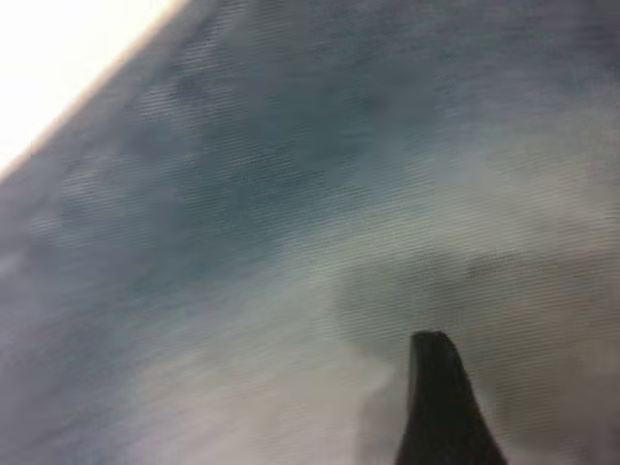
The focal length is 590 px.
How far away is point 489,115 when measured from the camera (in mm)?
153

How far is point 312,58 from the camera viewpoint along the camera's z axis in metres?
0.162

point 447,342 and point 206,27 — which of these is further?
point 206,27

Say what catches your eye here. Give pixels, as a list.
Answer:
- denim (243, 194)

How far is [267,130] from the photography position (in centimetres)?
15.9

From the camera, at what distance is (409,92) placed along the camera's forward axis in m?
0.156

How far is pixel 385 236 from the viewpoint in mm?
150

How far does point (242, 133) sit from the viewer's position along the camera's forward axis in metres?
0.159

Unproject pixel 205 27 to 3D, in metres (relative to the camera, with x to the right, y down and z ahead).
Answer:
(-0.031, -0.059, 0.167)

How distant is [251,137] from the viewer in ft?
0.521

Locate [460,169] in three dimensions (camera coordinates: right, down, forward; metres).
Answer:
(0.037, -0.018, 0.151)

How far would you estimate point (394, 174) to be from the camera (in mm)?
153

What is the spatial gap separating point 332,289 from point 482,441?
67 mm

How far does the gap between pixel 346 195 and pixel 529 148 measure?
47 mm

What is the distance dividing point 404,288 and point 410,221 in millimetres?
17

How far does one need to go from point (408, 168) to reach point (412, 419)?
76 mm
